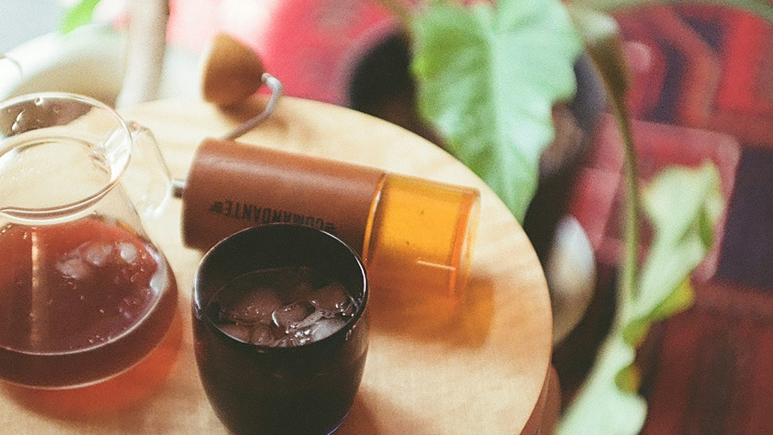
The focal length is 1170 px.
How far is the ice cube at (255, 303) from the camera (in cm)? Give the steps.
Opposite edges: (225, 319), (276, 292)
Physical span ≈ 3.5 cm
Span in the image = √((276 - 225)² + (319 - 292)²) = 58 px
Depth = focal length × physical span / span in the image = 1170 × 3.5 / 58 = 70.6 cm
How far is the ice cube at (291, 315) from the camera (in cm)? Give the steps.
Opposite edges: (272, 323), (315, 305)
Physical span ≈ 2.8 cm
Span in the image = √((315 - 272)² + (323 - 305)²) = 47 px
Depth = focal length × physical span / span in the image = 1170 × 2.8 / 47 = 69.7 cm
